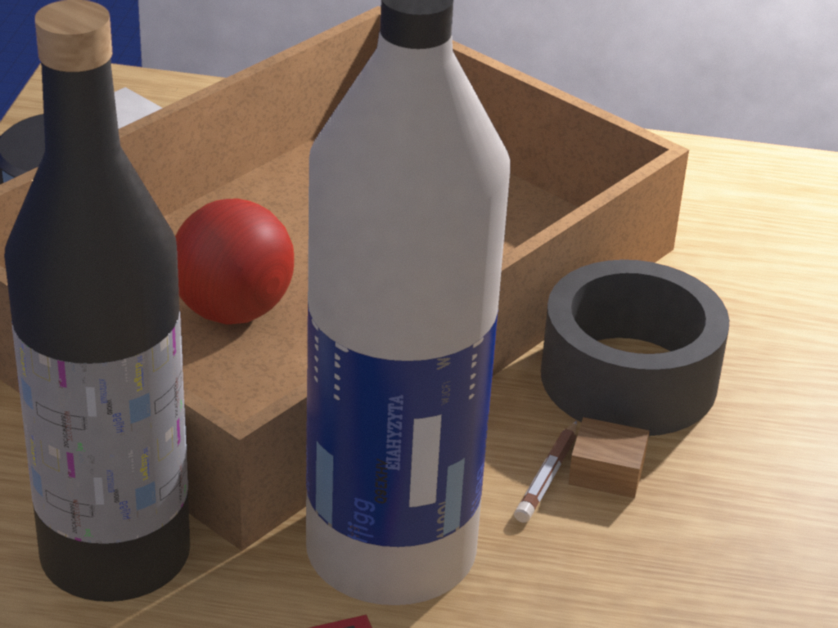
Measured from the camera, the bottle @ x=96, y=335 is 78.9 cm away.
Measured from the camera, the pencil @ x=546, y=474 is 96.4 cm away.
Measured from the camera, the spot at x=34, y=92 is 127.4 cm away.
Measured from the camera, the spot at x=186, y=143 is 113.8 cm away.
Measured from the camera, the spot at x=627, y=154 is 113.2 cm away.
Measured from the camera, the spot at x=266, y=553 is 91.9 cm away.
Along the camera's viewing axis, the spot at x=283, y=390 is 101.9 cm out.
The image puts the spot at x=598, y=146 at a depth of 114.6 cm.
